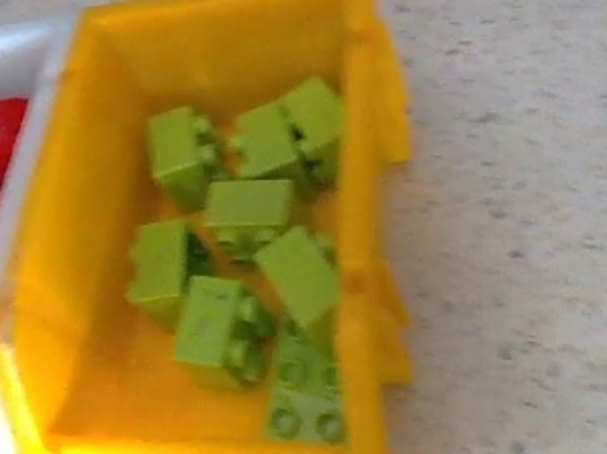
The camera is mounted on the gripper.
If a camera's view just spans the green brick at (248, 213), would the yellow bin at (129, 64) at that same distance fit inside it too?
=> no
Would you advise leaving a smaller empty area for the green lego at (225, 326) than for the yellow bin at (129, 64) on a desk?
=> yes
